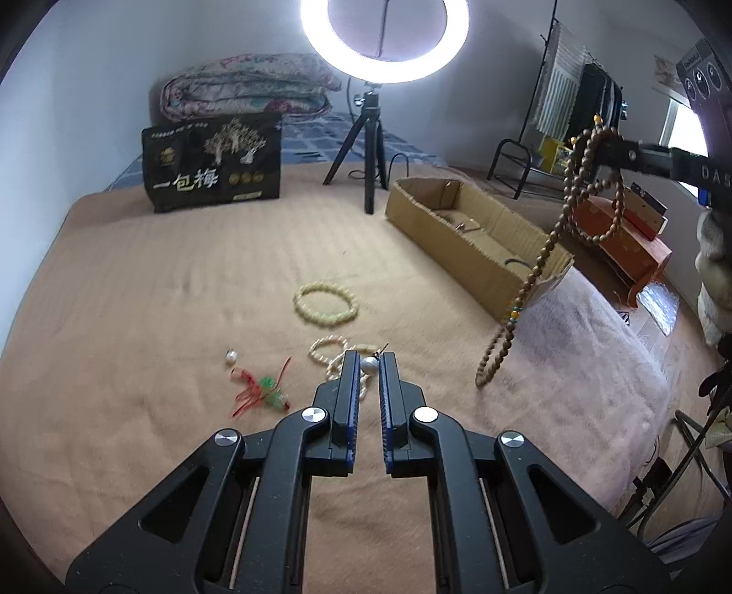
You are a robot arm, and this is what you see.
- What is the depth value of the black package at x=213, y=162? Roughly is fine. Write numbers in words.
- Three hundred sixty millimetres
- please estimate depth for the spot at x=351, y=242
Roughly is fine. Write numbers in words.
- Three hundred seventy-one millimetres
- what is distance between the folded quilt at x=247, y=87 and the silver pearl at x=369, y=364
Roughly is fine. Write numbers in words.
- One thousand one hundred twenty-six millimetres
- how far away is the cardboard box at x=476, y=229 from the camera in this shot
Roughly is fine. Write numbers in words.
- Four hundred fifty-six millimetres
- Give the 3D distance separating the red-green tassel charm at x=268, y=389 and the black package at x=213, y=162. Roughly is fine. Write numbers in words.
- Three hundred fifty-six millimetres
